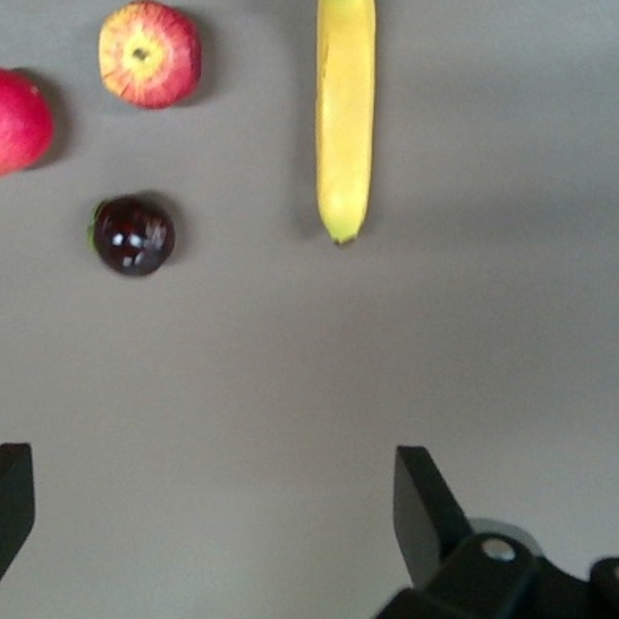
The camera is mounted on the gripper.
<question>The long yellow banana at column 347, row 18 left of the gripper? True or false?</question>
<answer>false</answer>
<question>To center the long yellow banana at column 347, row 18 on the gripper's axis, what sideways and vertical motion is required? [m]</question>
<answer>To line the gripper up with the long yellow banana at column 347, row 18 in its own frame, it should move 0.07 m right and 0.18 m up.</answer>
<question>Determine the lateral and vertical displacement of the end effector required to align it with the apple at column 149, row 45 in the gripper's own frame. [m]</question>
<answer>To line the gripper up with the apple at column 149, row 45 in its own frame, it should move 0.05 m left and 0.17 m up.</answer>
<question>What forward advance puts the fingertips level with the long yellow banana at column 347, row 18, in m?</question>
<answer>Around 0.24 m forward.</answer>
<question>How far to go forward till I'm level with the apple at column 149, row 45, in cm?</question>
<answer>The apple at column 149, row 45 is 24 cm ahead.</answer>
